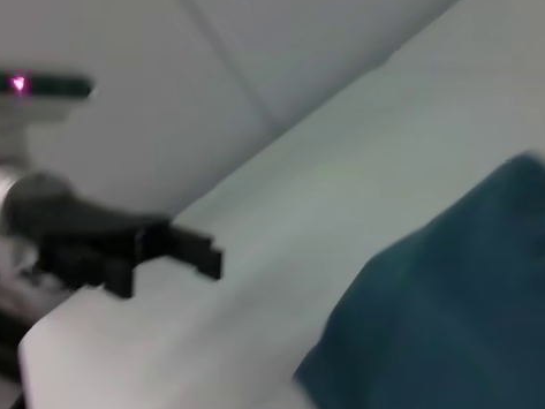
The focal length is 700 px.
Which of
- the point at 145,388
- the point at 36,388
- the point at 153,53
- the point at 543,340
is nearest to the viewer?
the point at 543,340

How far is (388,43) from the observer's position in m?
0.943

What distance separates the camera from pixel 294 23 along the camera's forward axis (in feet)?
2.960

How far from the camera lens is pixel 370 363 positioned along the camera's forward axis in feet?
1.485

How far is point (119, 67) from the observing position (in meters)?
0.853

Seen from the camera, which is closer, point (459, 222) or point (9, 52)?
point (459, 222)

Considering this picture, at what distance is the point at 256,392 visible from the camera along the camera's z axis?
50.4 centimetres

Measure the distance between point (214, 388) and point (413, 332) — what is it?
16.7 centimetres

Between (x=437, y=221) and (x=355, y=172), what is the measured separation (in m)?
0.178

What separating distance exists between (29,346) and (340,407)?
493mm

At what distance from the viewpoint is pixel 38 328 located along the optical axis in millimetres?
841

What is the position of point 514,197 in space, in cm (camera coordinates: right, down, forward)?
(17.8, -0.5, 50.8)

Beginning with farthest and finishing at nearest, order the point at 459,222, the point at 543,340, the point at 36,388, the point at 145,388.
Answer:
the point at 36,388 → the point at 145,388 → the point at 459,222 → the point at 543,340

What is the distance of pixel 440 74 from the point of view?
30.48 inches

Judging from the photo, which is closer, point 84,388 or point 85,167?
point 84,388

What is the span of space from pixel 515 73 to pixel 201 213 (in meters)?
0.393

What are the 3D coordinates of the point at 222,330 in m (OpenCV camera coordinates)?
(-0.042, 0.106, 0.599)

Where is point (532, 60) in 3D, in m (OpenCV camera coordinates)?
(0.255, -0.141, 0.676)

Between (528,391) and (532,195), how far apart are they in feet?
0.576

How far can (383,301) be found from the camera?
0.486m

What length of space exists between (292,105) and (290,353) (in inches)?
18.85

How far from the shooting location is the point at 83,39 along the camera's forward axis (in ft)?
2.723

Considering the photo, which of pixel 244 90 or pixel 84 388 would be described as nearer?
pixel 84 388
